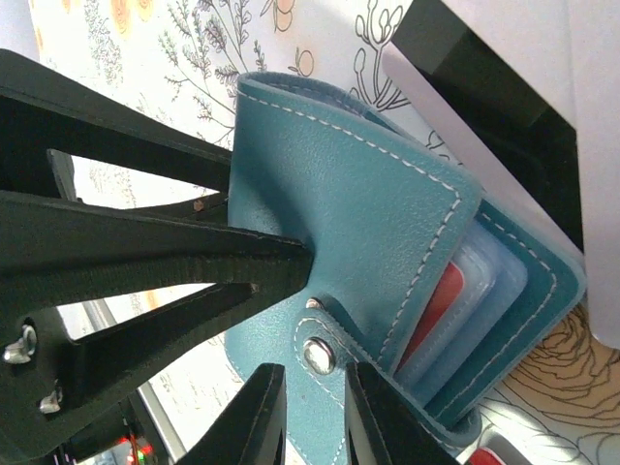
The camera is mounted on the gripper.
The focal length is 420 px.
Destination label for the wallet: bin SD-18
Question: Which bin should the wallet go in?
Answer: SD-18

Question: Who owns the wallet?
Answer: The photo can't tell me who owns it.

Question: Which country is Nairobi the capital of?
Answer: Kenya

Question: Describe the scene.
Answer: A black robotic gripper is touching a teal stitched wallet with a metal snap. The wallet lies on a white surface printed with plant drawings. White and black flat items are at the right, and part of a red item shows inside the wallet.

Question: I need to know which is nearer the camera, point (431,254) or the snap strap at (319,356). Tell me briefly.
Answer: Point (431,254).

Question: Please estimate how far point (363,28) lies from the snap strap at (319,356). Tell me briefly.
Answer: About 7.8 cm.

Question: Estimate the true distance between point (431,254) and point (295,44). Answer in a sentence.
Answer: I get 7.7 cm.

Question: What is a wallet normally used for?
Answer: Carrying cards and money

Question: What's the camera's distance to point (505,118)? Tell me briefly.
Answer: 7.5 cm.

